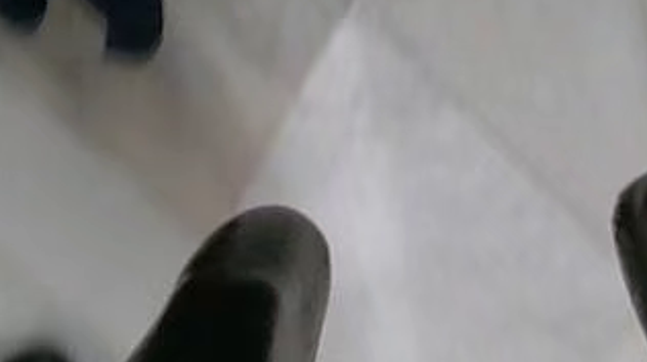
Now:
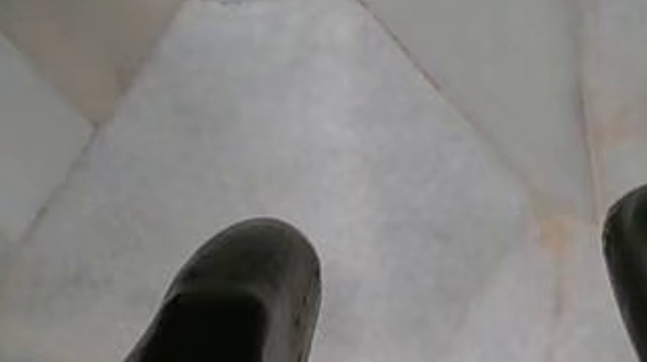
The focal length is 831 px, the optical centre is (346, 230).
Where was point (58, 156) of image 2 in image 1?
[170, 276]
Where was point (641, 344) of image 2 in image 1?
on the gripper
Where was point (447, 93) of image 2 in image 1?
[549, 187]
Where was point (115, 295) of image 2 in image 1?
out of view
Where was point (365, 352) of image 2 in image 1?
out of view
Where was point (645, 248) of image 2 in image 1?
on the gripper
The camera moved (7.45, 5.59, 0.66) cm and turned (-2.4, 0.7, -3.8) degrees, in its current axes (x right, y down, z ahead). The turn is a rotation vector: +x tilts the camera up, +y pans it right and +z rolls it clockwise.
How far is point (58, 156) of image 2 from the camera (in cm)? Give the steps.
In image 1: (170, 276)
Lens distortion: small
Without the rotation = (170, 276) rotated by (2.4, -0.7, 3.8) degrees = (158, 229)
Parallax in x = 158 − 58 = 100 px
Pixels from centre = 158 − 346 = -188 px
Depth = (focal length × move right − pixels from centre × move ahead) / parallax = (831 × 7.45 − (-188) × 0.66) / 100 = (6190.95 − (-124.08)) / 100 = 6315.03 / 100 = 63.2 cm
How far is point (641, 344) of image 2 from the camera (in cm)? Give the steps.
In image 1: it moves with the camera, so can't triangulate
Depth ≈ 9.3 cm
